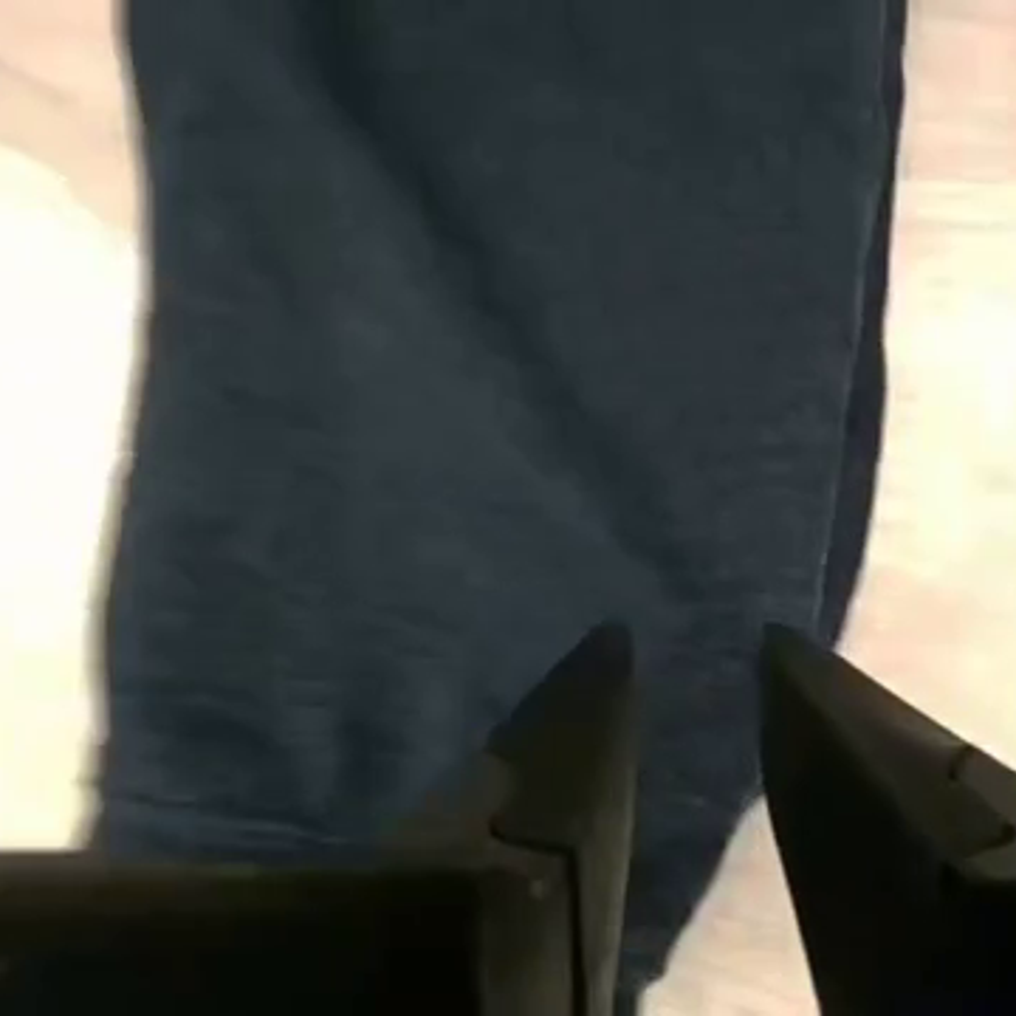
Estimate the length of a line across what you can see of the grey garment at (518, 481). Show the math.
True span ≈ 16.6 cm
Opposite edges: (134, 466), (868, 496)
Apparent span = √((868 − 134)² + (496 − 466)²) = 735 px
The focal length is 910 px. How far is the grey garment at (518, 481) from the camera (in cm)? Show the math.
Depth = focal length × true span ÷ apparent span = 910 × 16.6 ÷ 735 = 20.6 cm
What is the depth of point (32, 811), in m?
0.22
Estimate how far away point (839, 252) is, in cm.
19.1
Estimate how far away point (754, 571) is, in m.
0.19
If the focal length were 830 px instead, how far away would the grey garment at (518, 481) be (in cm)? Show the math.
Depth = focal length × true span ÷ apparent span = 830 × 16.6 ÷ 735 = 18.7 cm
